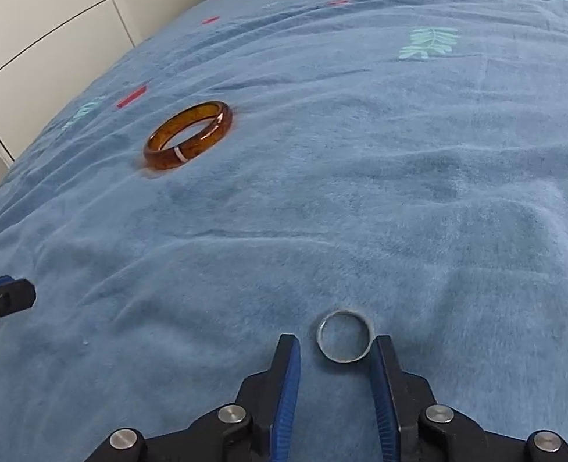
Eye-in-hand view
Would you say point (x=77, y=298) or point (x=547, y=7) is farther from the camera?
point (x=547, y=7)

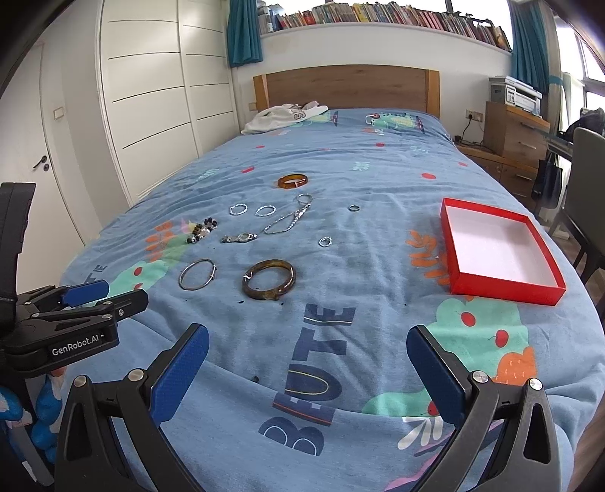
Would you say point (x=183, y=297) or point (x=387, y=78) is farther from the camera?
point (x=387, y=78)

